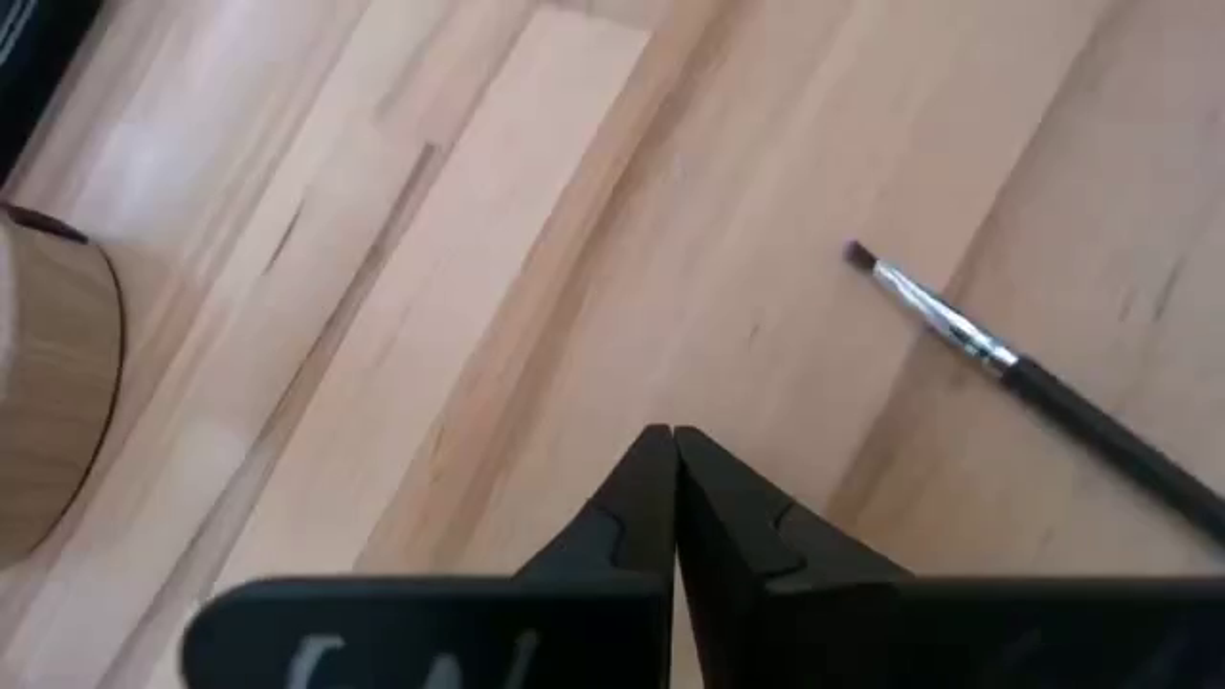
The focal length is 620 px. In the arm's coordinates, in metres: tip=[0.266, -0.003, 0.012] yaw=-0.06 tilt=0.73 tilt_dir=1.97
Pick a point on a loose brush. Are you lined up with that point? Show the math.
Loose brush: pixel (1044, 391)
Where the gripper would land if lowered vertically: (708, 471)
Error right in the picture ≈ 0.062 m
Error up in the picture ≈ 0.011 m
Picture right, in the arm's axes = (cos(yaw), sin(yaw)) = (cos(-0.06), sin(-0.06)) = (0.998, -0.060)
Picture up, in the arm's axes = (-sin(yaw), cos(yaw)) = (0.060, 0.998)
Move = error right × picture right + error up × picture up = 0.062 × (0.998, -0.060) + 0.011 × (0.060, 0.998) = (0.063, 0.007) m
New position = tip + move = (0.266, -0.003) + (0.063, 0.007) = (0.329, 0.004) m
Distance to move = √(0.063² + 0.007²) = 0.063 m
Lined up (within 0.02 m)? 0.063 ≥ 0.02, so no
